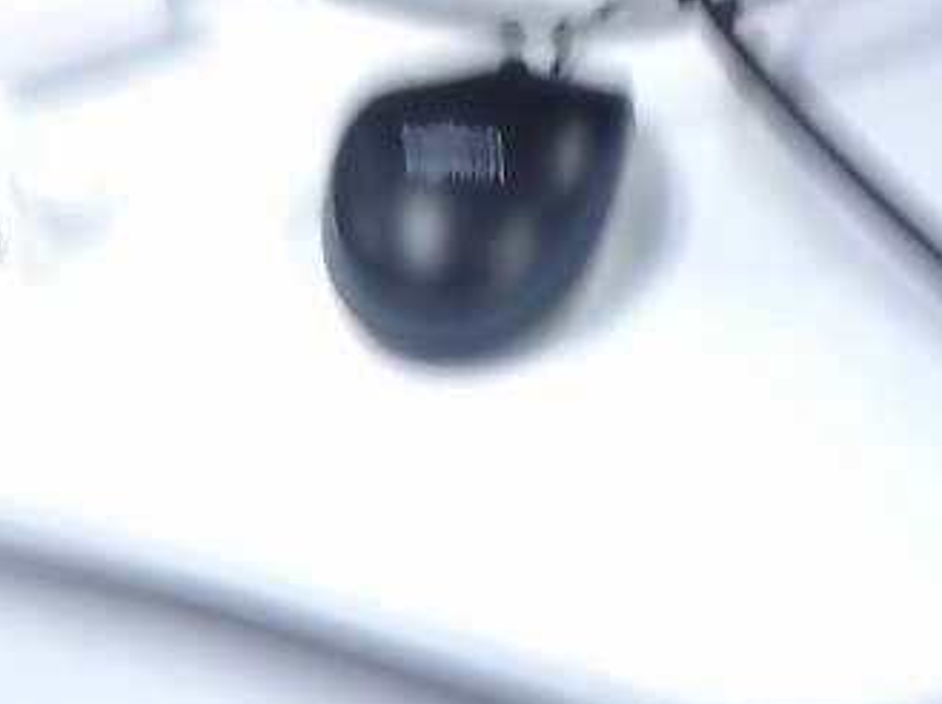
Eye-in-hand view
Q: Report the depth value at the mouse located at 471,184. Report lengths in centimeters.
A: Approx. 25.2cm.
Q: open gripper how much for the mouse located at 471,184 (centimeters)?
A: Approx. 5.4cm.
